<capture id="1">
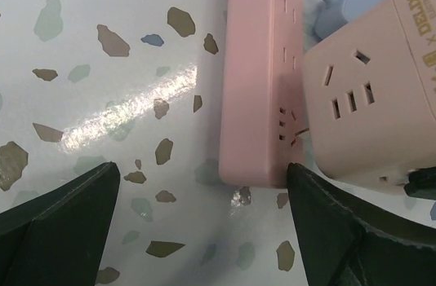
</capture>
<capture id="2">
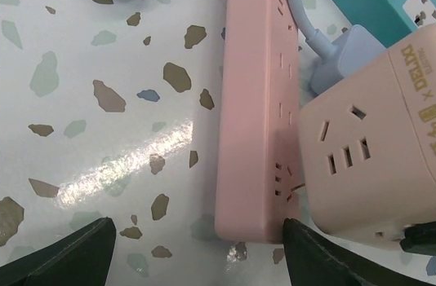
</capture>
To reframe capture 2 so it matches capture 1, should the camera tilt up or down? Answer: down
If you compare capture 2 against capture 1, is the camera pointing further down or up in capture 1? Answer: down
